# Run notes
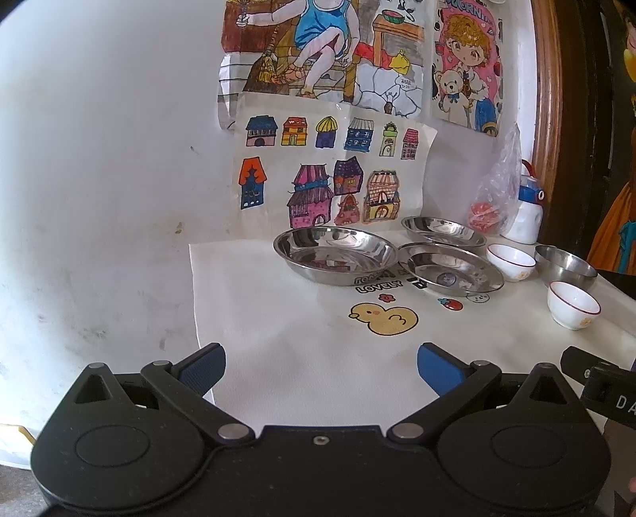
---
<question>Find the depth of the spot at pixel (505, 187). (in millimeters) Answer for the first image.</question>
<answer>approx. 537 mm</answer>
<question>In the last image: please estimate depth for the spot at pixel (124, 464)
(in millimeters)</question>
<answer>approx. 39 mm</answer>
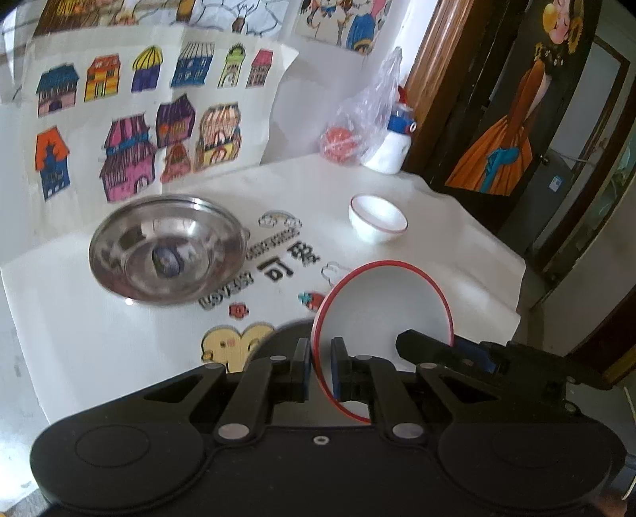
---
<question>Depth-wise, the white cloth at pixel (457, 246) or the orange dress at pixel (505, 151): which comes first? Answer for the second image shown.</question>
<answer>the white cloth</answer>
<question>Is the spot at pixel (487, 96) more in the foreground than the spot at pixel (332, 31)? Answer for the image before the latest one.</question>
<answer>nope</answer>
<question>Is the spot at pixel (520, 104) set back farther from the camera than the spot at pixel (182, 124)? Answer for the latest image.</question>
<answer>yep</answer>
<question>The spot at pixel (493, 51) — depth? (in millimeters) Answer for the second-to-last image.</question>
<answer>approx. 495 mm</answer>
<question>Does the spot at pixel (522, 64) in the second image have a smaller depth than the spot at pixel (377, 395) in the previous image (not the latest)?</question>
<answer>nope</answer>
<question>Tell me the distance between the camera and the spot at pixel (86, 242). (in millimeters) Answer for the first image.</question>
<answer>approx. 370 mm</answer>
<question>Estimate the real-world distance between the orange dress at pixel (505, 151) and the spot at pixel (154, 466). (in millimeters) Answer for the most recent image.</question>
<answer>approx. 1343 mm</answer>
